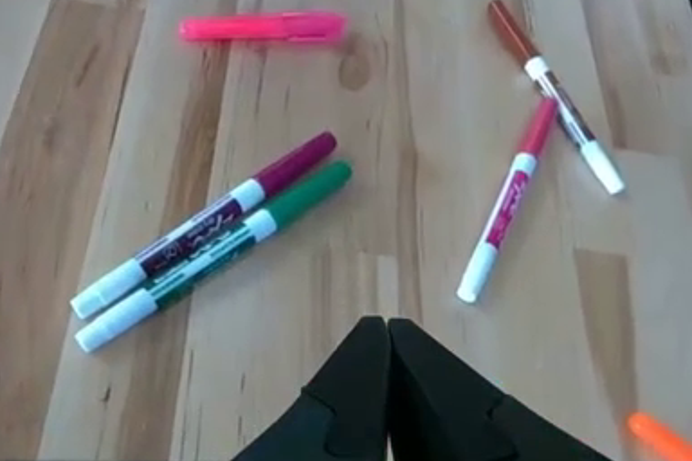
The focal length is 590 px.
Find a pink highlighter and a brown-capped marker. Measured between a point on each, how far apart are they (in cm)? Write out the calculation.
Pink highlighter: pixel (262, 27), depth ≈ 29.8 cm
Brown-capped marker: pixel (552, 90), depth ≈ 33.1 cm
Difference across the image ≈ 16.2 cm
Depth difference = 33.1 - 29.8 = 3.3 cm
Straight-line distance = √(difference across the image² + depth difference²) = √(16.2² + 3.3²) = 16.5 cm
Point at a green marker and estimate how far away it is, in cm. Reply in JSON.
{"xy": [211, 253], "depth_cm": 23.7}
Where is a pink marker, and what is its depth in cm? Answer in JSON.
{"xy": [507, 206], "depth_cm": 28.6}
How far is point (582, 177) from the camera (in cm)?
31.8
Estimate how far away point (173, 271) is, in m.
0.231
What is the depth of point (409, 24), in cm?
33.6
